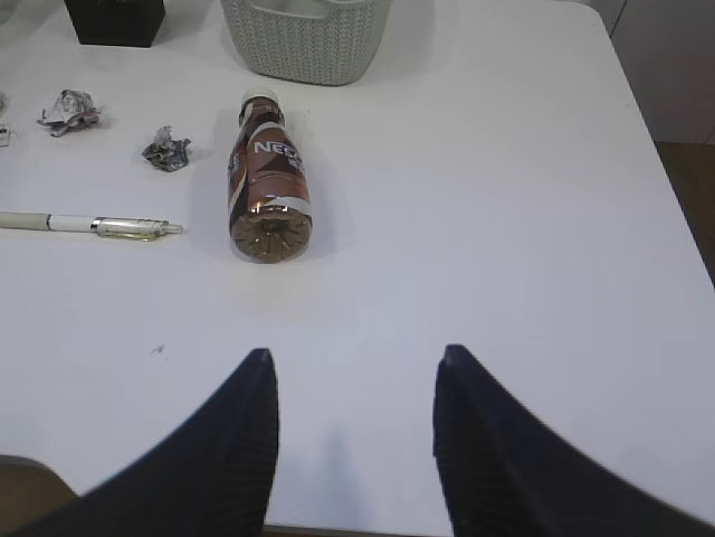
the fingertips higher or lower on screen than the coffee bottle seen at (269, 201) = Lower
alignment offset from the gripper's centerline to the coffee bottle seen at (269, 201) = Left: 5 centimetres; down: 5 centimetres
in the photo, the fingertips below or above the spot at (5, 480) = Above
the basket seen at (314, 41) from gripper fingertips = 43 centimetres
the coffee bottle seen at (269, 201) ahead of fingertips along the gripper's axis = 25 centimetres
